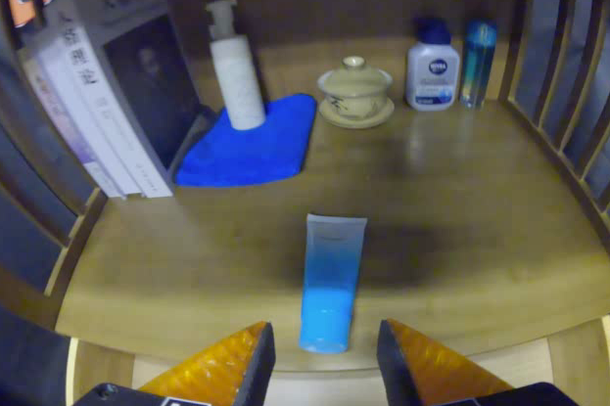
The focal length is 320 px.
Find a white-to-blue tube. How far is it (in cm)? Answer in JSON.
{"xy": [335, 233], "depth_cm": 24.2}
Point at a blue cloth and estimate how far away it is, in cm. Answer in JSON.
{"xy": [252, 157], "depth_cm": 30.4}
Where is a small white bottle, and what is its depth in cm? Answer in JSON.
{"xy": [430, 57], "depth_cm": 30.4}
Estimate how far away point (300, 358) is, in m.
0.180
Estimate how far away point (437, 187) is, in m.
0.280
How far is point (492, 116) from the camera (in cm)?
36.3
